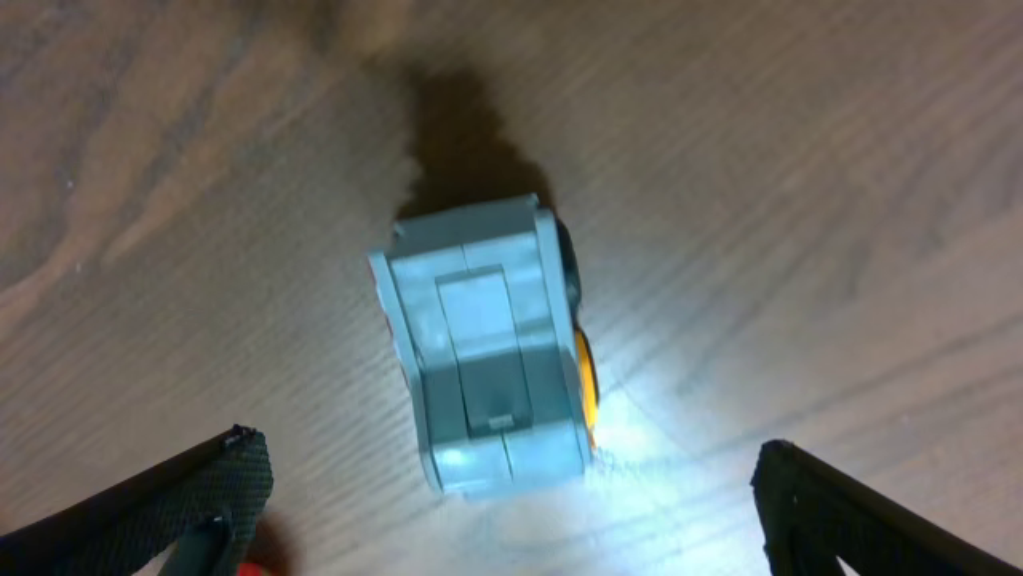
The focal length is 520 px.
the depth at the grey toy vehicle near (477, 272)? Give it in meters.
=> Roughly 0.131 m.
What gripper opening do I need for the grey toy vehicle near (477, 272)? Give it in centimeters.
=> Around 4.7 cm across.
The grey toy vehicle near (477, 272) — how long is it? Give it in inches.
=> I'd put the grey toy vehicle near (477, 272) at 3.1 in.
